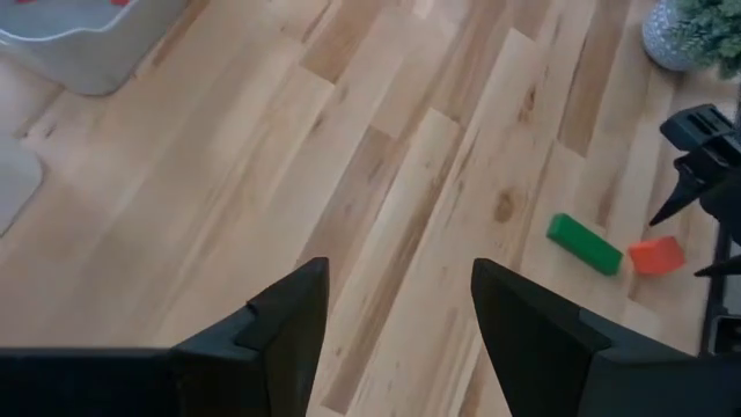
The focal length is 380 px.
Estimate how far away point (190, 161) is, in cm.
29.9
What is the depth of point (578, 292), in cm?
36.1
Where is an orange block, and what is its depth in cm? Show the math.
Location: (657, 255)
Opposite edges: (653, 240), (661, 274)
Size in pixels = √((661 - 653)² + (274 - 240)²) = 35 px
Physical size ≈ 3.4 cm
Depth = focal length · physical size / size in pixels = 380 · 3.4 / 35 = 36.9 cm
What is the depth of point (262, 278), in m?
0.29
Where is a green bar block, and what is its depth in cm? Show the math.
Location: (570, 233)
Opposite edges: (551, 221), (618, 267)
Size in pixels = √((618 - 551)² + (267 - 221)²) = 81 px
Physical size ≈ 8.2 cm
Depth = focal length · physical size / size in pixels = 380 · 8.2 / 81 = 38.5 cm
